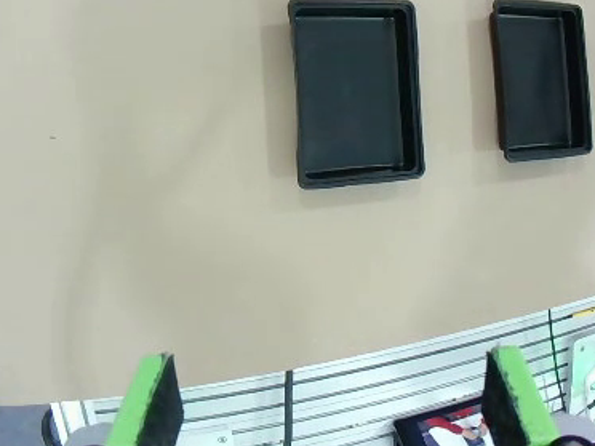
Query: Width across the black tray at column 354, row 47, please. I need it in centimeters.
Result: 12.9 centimetres
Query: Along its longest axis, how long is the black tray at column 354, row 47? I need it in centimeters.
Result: 18.9 centimetres
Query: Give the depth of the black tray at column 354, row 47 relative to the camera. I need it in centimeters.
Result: 60.1 centimetres
